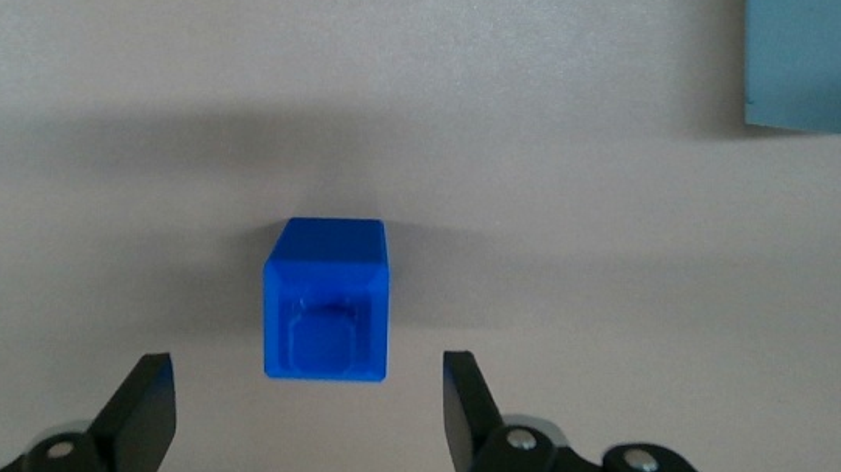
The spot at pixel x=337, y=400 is 0.0 cm above the table.
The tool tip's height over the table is 12.8 cm.
